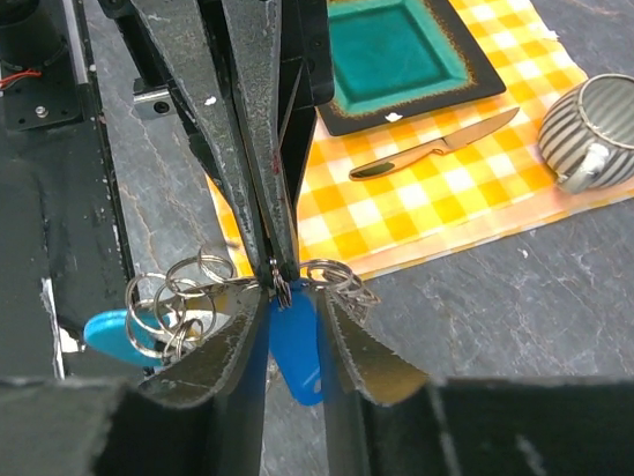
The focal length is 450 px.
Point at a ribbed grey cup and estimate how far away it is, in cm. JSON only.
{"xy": [605, 129], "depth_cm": 42.8}
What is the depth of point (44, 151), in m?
0.43
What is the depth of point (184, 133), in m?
0.46
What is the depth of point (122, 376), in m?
0.35
